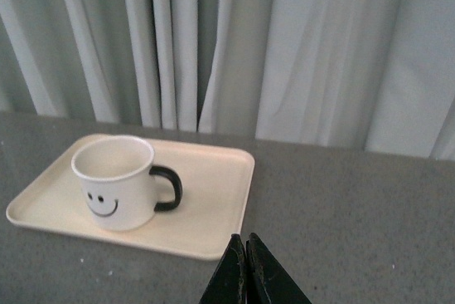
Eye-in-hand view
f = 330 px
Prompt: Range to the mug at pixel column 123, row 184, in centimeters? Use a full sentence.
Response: Along the camera's viewing axis, the mug at pixel column 123, row 184 is 36.7 cm out.

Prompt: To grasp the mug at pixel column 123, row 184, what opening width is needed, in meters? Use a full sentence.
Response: The width of the mug at pixel column 123, row 184 is 0.091 m.

